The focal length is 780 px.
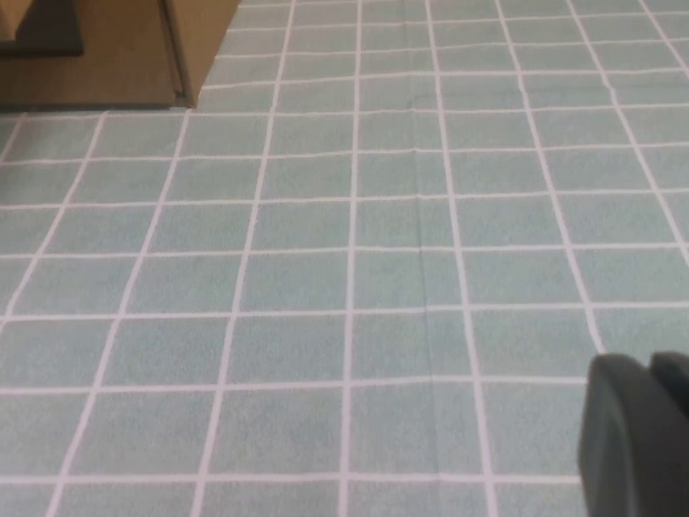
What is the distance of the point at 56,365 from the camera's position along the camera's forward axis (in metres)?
0.302

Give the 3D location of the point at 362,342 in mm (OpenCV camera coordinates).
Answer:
(7, 33, 303)

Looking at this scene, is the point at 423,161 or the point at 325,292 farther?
the point at 423,161

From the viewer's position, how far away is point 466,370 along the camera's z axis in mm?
289

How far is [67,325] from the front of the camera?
31.8 cm

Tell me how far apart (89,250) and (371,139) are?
0.155m

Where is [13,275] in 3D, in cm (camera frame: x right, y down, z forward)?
(-14.6, 0.7, 34.5)

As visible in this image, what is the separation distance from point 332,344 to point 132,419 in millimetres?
79

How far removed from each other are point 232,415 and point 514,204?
169 mm

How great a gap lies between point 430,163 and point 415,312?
0.355 feet

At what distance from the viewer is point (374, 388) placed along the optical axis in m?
0.285

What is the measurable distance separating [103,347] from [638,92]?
1.040ft

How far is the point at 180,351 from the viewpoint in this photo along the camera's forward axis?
30.4 centimetres

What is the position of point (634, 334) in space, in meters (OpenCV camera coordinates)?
(0.111, 0.029, 0.299)

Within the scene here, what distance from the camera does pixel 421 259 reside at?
338 mm

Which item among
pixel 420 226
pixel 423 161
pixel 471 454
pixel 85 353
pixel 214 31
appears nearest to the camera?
pixel 471 454

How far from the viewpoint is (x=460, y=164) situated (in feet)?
1.287

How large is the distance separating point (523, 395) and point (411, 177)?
143 millimetres

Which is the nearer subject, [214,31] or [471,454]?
[471,454]

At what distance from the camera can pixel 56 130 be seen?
0.436 metres

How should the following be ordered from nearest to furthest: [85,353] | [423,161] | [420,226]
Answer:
[85,353] → [420,226] → [423,161]

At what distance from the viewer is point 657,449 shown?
0.257 ft

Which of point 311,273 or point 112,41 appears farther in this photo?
point 112,41
